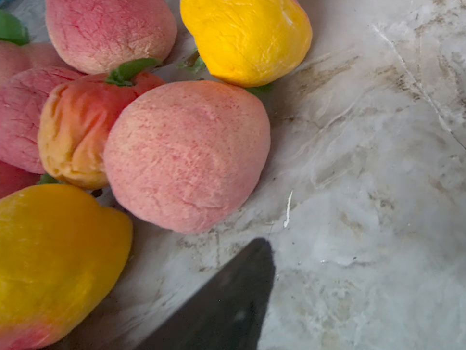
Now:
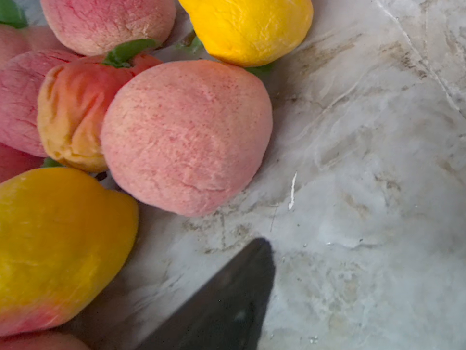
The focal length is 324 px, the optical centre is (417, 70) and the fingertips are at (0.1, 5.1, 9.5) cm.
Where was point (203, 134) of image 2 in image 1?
[205, 153]
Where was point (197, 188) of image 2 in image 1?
[196, 206]
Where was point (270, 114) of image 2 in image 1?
[268, 133]
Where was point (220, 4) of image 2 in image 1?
[224, 28]
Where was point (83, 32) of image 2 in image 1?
[86, 51]
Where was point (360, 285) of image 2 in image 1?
[353, 303]
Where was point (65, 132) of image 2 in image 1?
[66, 149]
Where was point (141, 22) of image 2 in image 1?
[143, 42]
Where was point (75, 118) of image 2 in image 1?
[78, 135]
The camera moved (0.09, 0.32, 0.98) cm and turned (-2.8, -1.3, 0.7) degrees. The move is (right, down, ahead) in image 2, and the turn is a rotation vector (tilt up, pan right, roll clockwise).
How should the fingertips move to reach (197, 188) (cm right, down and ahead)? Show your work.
Match in image 1: (196, 206)
Lens distortion: small
Corrected for the turn = (196, 206) rotated by (2.8, 1.3, -0.7) degrees = (212, 188)
Shift in x = 212 − 197 = 15 px
Pixels from centre = 212 − 417 = -205 px
Depth = (focal length × move right − pixels from centre × move ahead) ÷ shift = (324 × 0.09 − (-205) × 0.98) ÷ 15 = (29.16 − (-200.9)) ÷ 15 = 230.06 ÷ 15 = 15.3 cm
Right of the camera ≈ -10.4 cm
Down from the camera ≈ 5.2 cm
Offset = (right, down, depth) − fingertips = (-10.4, 5.2, 15.3) − (0.1, 5.1, 9.5) = (-10.5, 0.1, 5.8) cm
Between the fingers? no
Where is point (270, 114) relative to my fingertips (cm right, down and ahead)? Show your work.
Match in image 1: (268, 133)
Lens distortion: small
Corrected for the turn = (268, 133) rotated by (2.8, 1.3, -0.7) degrees = (279, 118)
Shift in x = 279 − 270 = 9 px, too small to triangulate
Depth ≈ 18.6 cm
Right of the camera = (x − centre x) × depth ÷ focal length = (270 − 417) × 18.6 ÷ 324 = -8.4 cm
Down from the camera = (y − centre y) × depth ÷ focal length = (114 − 70) × 18.6 ÷ 324 = 2.5 cm
Offset = (right, down, depth) − fingertips = (-8.4, 2.5, 18.6) − (0.1, 5.1, 9.5) = (-8.5, -2.6, 9.1) cm
Between the fingers? no
